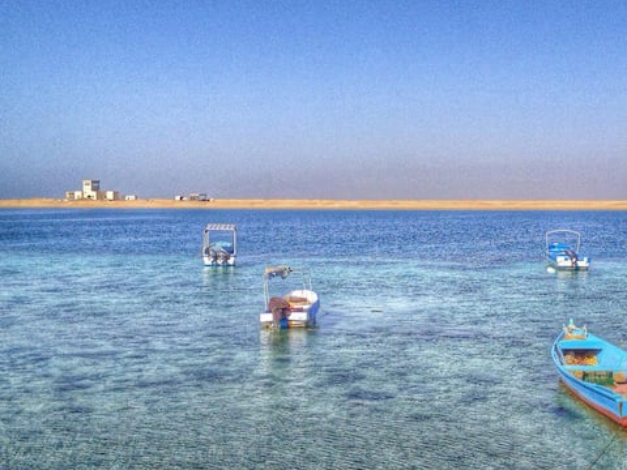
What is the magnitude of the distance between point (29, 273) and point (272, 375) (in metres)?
42.4

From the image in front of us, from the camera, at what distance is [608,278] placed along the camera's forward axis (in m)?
50.4

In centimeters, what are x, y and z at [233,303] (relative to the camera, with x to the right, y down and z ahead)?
(-444, 390, 4005)

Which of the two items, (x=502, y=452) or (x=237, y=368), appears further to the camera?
(x=237, y=368)

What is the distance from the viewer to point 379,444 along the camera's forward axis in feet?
51.1

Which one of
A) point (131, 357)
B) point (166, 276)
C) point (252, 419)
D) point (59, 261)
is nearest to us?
point (252, 419)

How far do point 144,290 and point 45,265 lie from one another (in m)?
23.2

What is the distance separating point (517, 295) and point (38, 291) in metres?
30.3

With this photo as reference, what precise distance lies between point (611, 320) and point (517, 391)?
14.6m

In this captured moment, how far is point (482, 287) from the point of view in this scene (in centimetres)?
4520

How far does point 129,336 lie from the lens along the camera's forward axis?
98.7 feet

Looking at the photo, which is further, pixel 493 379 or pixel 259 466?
pixel 493 379

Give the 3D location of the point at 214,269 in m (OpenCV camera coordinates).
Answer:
(-8.39, 3.02, 61.56)

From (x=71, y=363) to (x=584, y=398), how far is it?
55.7 feet

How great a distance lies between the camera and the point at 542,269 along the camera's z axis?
57755 mm

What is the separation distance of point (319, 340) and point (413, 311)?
8.74m

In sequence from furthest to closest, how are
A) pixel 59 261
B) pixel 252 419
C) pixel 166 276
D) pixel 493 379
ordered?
pixel 59 261, pixel 166 276, pixel 493 379, pixel 252 419

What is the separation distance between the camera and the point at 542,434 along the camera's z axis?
1577cm

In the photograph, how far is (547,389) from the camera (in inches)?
771

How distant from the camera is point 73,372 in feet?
77.2

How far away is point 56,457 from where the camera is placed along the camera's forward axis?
1546 cm

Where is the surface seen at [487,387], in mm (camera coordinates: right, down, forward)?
(5192, 4542, 20155)
